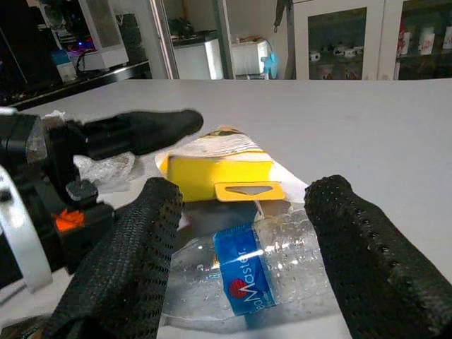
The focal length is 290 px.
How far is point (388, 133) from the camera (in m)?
0.33
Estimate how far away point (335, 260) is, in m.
0.08
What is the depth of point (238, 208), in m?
0.26
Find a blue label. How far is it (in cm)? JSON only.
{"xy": [239, 253], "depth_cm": 15.8}
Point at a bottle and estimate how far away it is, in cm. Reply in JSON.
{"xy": [248, 268], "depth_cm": 15.4}
